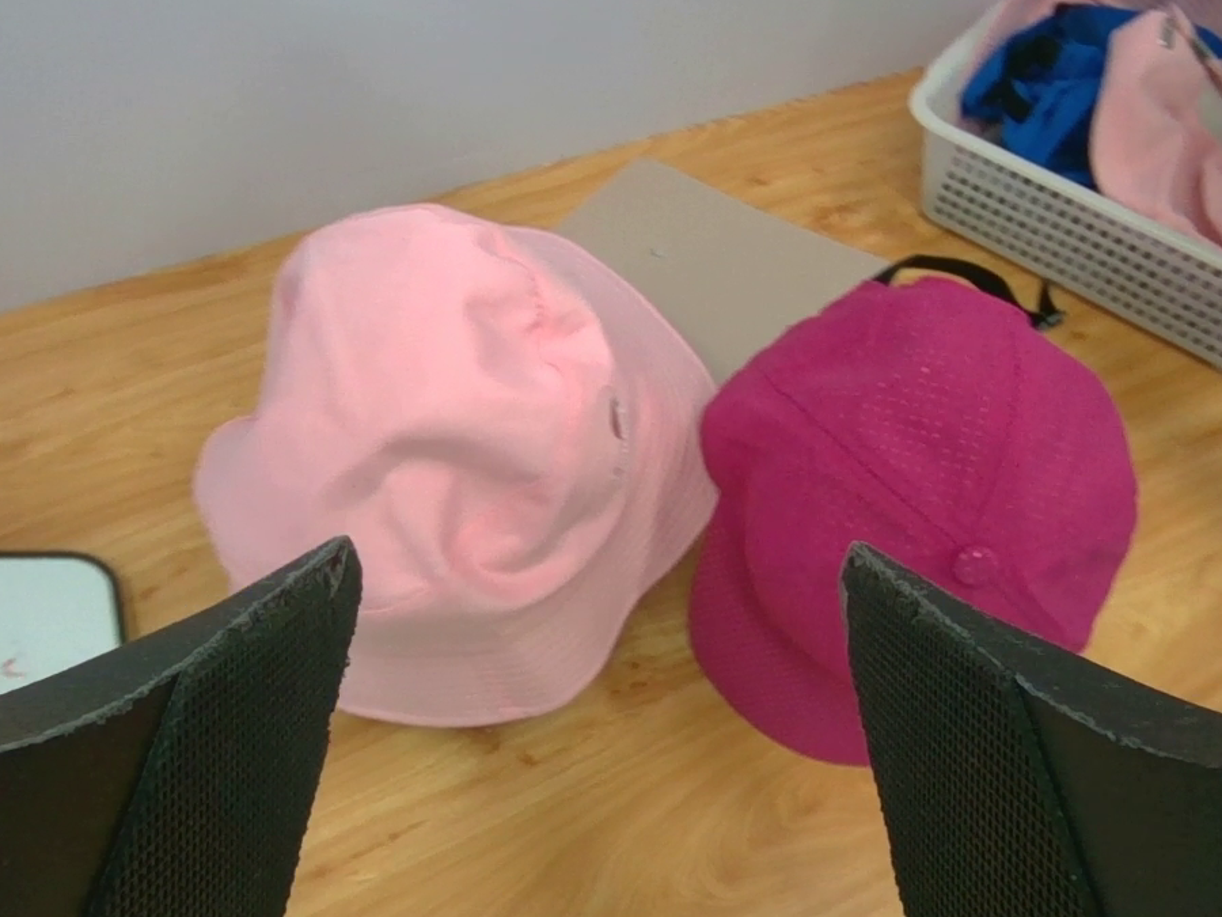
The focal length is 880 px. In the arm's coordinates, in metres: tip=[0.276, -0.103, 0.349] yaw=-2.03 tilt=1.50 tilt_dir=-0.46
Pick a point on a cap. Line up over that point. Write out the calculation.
Cap: pixel (925, 495)
Spot straight below the gripper: (575, 908)
Error right in the image ≈ 0.117 m
Error up in the image ≈ 0.097 m
Image right, in the arm's axes = (cos(yaw), sin(yaw)) = (cos(-2.03), sin(-2.03)) = (-0.443, -0.896)
Image up, in the arm's axes = (-sin(yaw), cos(yaw)) = (0.896, -0.443)
Move = error right · image right + error up · image up = 0.117 · (-0.443, -0.896) + 0.097 · (0.896, -0.443) = (0.035, -0.148) m
Goal = tip + move = (0.276, -0.103) + (0.035, -0.148) = (0.311, -0.251) m
Distance to move = √(0.035² + (-0.148)²) = 0.152 m
Lined up already (within 0.02 m)? 0.152 ≥ 0.02, so no
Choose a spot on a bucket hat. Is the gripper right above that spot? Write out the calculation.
Bucket hat: pixel (466, 446)
Spot straight below the gripper: (575, 908)
Error right in the image ≈ -0.042 m
Error up in the image ≈ 0.106 m
Image right, in the arm's axes = (cos(yaw), sin(yaw)) = (cos(-2.03), sin(-2.03)) = (-0.443, -0.896)
Image up, in the arm's axes = (-sin(yaw), cos(yaw)) = (0.896, -0.443)
Move = error right · image right + error up · image up = -0.042 · (-0.443, -0.896) + 0.106 · (0.896, -0.443) = (0.114, -0.009) m
Goal = tip + move = (0.276, -0.103) + (0.114, -0.009) = (0.390, -0.112) m
Distance to move = √(0.114² + (-0.009)²) = 0.114 m
Lined up (within 0.02 m)? 0.114 ≥ 0.02, so no
